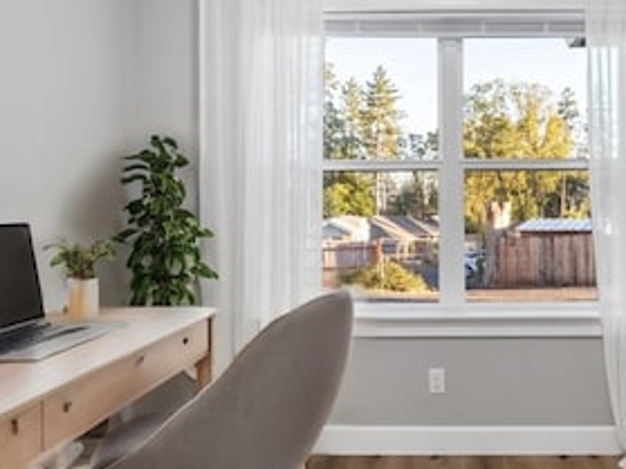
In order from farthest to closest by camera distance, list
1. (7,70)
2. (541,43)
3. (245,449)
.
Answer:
(541,43) > (7,70) > (245,449)

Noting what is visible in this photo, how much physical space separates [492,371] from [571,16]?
1.65m

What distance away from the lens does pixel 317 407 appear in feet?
7.17

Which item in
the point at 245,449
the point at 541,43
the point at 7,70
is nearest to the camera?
the point at 245,449

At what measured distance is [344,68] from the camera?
3.69m

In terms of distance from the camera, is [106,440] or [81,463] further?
[81,463]

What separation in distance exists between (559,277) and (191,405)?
2123mm

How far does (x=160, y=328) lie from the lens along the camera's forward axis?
2.66 m

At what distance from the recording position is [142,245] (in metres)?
3.39

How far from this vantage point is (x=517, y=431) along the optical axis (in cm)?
348

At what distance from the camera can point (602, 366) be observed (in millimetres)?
3424

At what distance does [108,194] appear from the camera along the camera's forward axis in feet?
11.6

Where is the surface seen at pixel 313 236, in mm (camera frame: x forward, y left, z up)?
(3499, -11, -7)

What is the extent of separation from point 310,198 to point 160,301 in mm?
745

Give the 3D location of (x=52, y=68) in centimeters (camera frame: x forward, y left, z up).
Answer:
(310, 94, 62)

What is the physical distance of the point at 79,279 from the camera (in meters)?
2.91

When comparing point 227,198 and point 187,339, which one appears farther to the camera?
point 227,198

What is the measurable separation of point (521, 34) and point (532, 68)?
0.55 ft

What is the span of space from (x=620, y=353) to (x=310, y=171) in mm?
1561

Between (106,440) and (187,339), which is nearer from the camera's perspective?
(106,440)

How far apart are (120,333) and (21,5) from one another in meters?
1.21

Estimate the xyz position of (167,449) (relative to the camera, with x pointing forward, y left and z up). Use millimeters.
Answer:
(2048, 342, -522)

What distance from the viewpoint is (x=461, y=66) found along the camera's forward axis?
358cm
